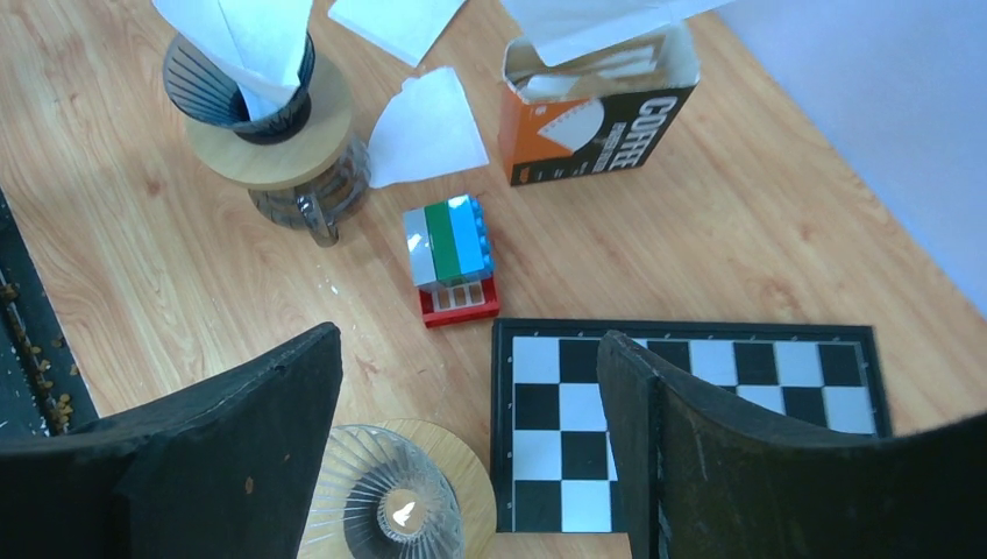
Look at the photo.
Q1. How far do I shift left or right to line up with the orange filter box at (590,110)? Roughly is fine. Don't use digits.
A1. right three inches

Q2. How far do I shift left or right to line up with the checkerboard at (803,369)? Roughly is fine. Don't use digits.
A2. right ten inches

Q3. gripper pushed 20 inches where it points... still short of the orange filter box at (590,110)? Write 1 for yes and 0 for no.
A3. 0

